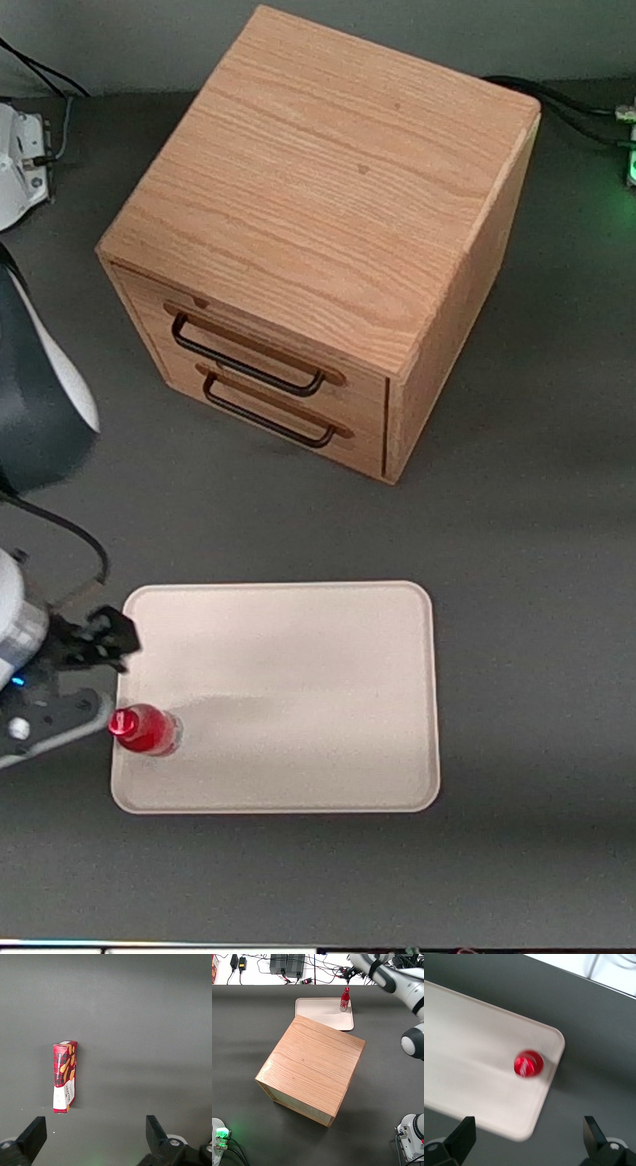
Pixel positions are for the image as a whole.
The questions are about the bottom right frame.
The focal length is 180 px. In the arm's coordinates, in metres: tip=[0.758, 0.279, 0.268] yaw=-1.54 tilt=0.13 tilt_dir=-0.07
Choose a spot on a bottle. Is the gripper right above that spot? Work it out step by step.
Bottle: at (528, 1063)
Spot straight below the gripper: (534, 1079)
Gap right in the image ≈ -0.008 m
Gap up in the image ≈ 0.041 m
Image right, in the arm's axes = (cos(yaw), sin(yaw)) = (cos(-1.54), sin(-1.54)) = (0.031, -1.000)
Image up, in the arm's axes = (-sin(yaw), cos(yaw)) = (1.000, 0.031)
Move = gap right × image right + gap up × image up = -0.008 × (0.031, -1.000) + 0.041 × (1.000, 0.031) = (0.041, 0.009) m
New position = tip + move = (0.758, 0.279) + (0.041, 0.009) = (0.799, 0.288) m
Distance to move = √(0.041² + 0.009²) = 0.042 m
Lined up (within 0.02 m)? 0.042 ≥ 0.02, so no
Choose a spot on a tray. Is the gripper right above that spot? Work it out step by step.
Tray: at (446, 1051)
Spot straight below the gripper: (534, 1079)
Gap right in the image ≈ -0.202 m
Gap up in the image ≈ 0.068 m
Image right, in the arm's axes = (cos(yaw), sin(yaw)) = (cos(-1.54), sin(-1.54)) = (0.031, -1.000)
Image up, in the arm's axes = (-sin(yaw), cos(yaw)) = (1.000, 0.031)
Move = gap right × image right + gap up × image up = -0.202 × (0.031, -1.000) + 0.068 × (1.000, 0.031) = (0.062, 0.204) m
New position = tip + move = (0.758, 0.279) + (0.062, 0.204) = (0.820, 0.483) m
Distance to move = √(0.062² + 0.204²) = 0.213 m
Lined up (within 0.02 m)? 0.213 ≥ 0.02, so no
